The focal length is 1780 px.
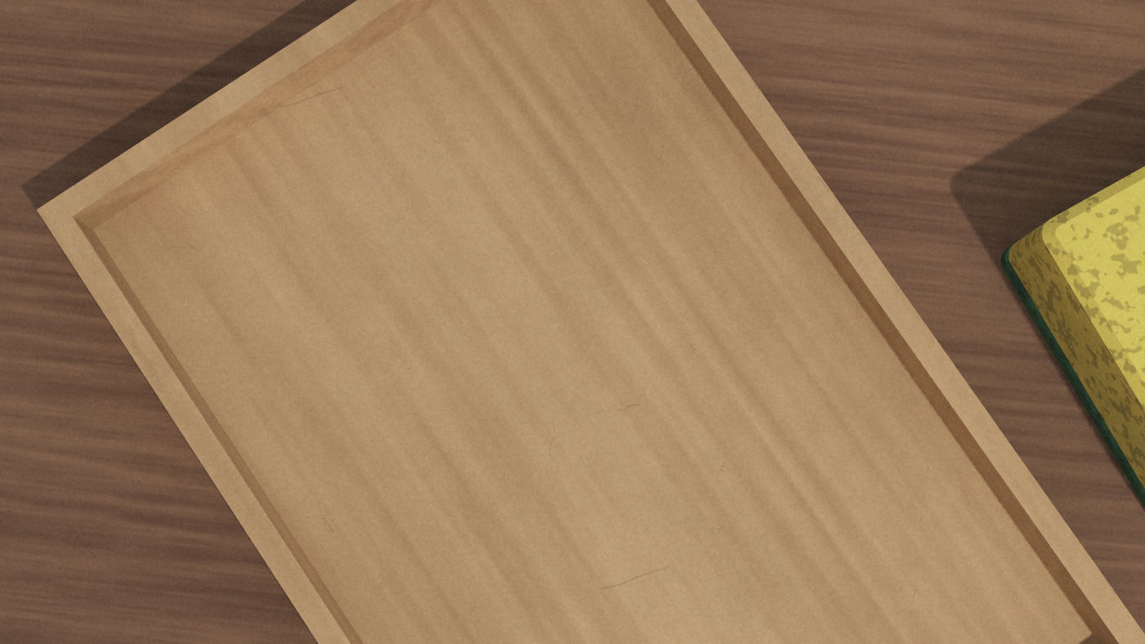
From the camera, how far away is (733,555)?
36.0cm

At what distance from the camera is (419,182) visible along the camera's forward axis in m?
0.370

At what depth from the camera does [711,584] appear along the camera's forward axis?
0.359 metres

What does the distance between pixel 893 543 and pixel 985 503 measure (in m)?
0.021

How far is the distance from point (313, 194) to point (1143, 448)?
0.569ft

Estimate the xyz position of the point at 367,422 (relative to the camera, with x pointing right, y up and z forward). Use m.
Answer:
(-0.042, -0.020, 0.364)

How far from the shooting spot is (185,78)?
1.233ft

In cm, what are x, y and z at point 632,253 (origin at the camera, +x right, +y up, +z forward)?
(1.2, 1.4, 36.7)

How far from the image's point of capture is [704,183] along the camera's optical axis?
36.9 cm

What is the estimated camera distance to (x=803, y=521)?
14.20 inches

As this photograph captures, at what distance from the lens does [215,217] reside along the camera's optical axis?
1.211 ft

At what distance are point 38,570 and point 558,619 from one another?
107 millimetres

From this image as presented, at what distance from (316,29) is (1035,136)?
150mm

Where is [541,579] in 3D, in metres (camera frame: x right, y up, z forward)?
(-0.006, -0.052, 0.360)

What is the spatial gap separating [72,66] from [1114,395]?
223mm

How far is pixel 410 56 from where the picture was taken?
37.3cm

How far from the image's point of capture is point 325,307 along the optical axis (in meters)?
0.367

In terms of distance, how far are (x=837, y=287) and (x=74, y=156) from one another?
161 mm
